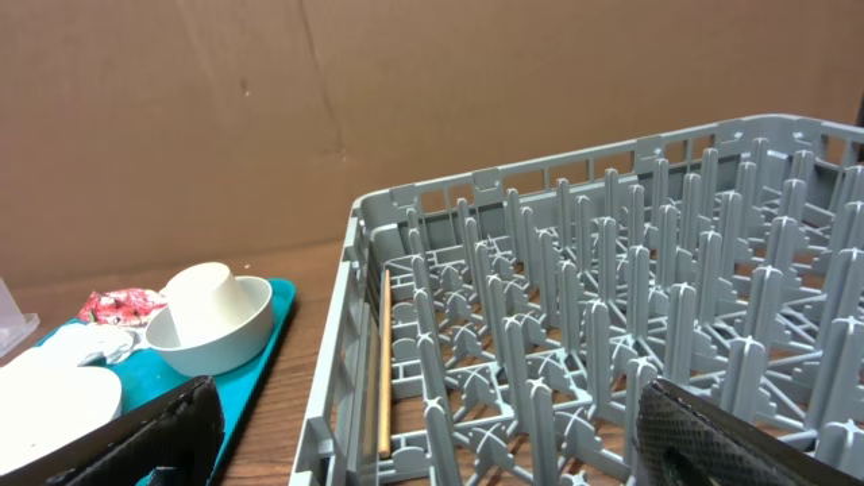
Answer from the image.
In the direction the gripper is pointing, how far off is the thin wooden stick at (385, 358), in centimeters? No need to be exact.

21 centimeters

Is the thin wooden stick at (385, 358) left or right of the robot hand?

Left

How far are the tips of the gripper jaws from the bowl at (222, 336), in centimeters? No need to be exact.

34 centimeters

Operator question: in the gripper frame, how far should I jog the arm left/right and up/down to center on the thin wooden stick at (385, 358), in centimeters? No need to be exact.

Left: 4 centimeters, down: 16 centimeters

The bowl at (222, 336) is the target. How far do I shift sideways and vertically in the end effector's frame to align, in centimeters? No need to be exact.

Left: 18 centimeters, down: 16 centimeters

